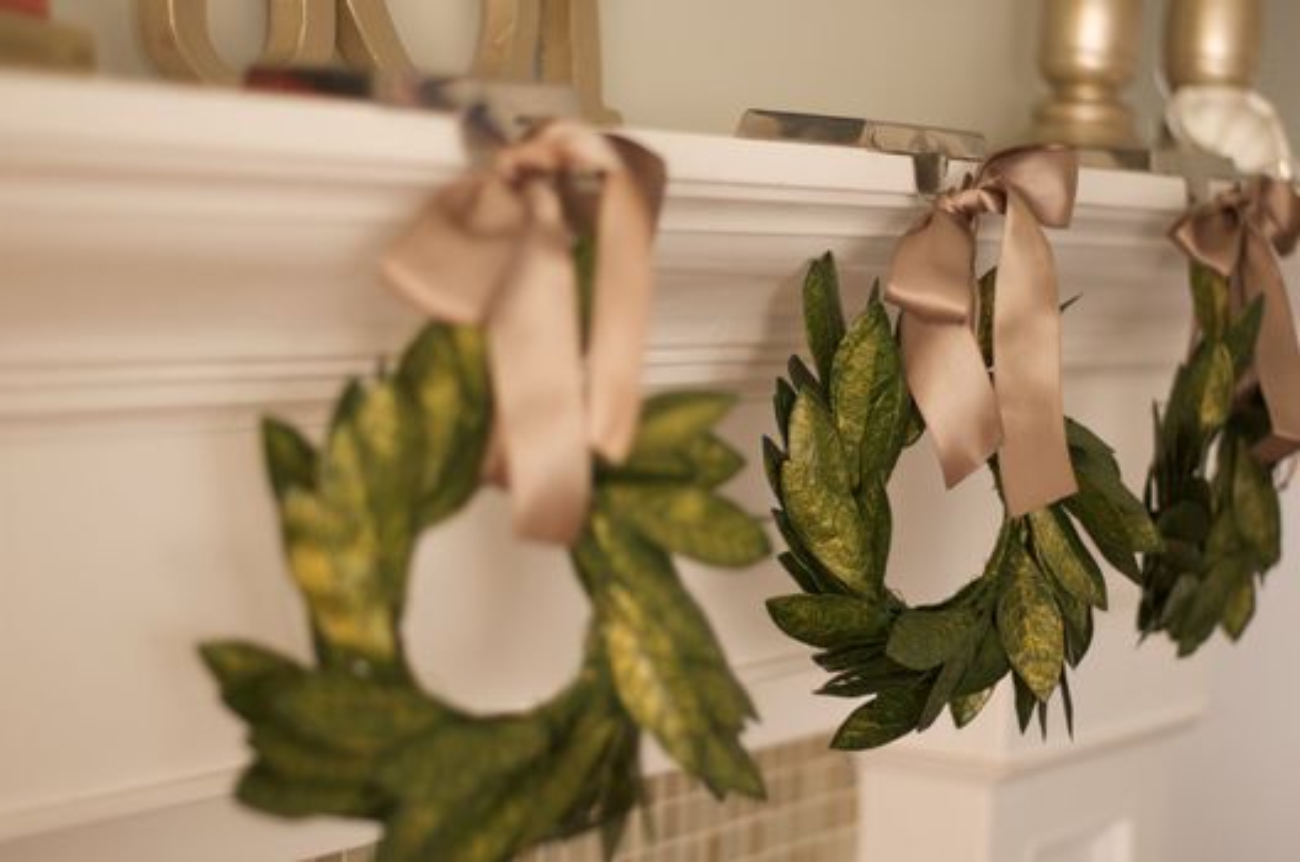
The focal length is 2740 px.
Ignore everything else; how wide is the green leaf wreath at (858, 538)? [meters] 0.261 m
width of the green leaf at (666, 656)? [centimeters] 4.9 cm
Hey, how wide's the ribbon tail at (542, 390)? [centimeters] 3.7 cm
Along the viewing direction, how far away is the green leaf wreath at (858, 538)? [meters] 1.402 m
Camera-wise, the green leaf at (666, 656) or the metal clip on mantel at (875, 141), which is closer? the green leaf
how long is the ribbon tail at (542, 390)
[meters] 0.132 m
